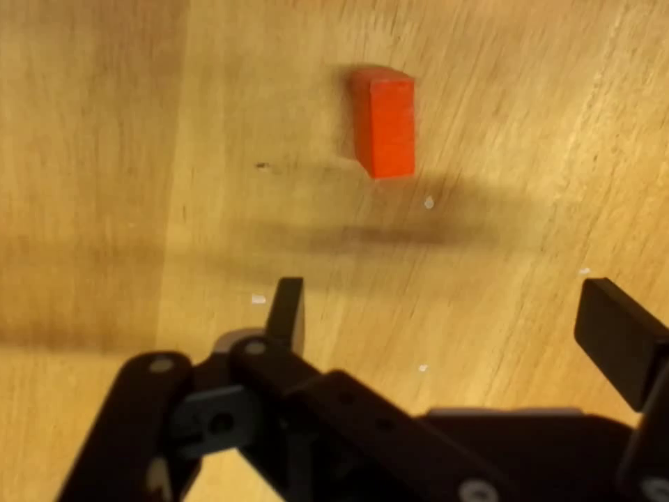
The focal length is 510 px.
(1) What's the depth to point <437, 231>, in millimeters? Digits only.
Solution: 216
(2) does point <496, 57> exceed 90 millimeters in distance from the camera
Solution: Yes.
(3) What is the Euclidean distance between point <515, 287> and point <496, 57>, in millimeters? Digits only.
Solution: 103
